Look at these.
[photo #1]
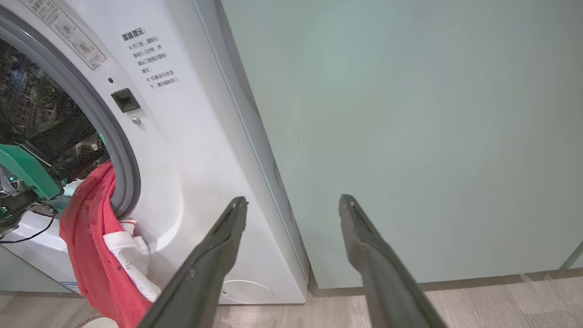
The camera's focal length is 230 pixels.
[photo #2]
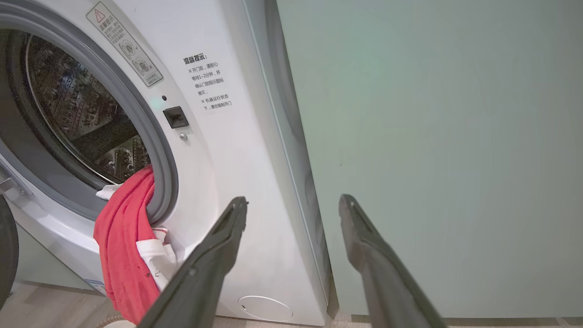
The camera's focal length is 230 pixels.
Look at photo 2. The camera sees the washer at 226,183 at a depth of 26.5 cm.
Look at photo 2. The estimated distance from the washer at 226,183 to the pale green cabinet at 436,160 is 22.0 cm.
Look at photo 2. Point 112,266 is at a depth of 36.4 cm.
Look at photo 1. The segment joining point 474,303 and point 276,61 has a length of 55.9 cm.
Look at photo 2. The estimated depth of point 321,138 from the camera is 21.9 cm.
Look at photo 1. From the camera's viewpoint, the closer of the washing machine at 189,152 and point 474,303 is the washing machine at 189,152.
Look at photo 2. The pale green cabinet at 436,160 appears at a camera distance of 21.5 cm.
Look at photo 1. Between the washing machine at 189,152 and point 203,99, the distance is 6.6 cm.
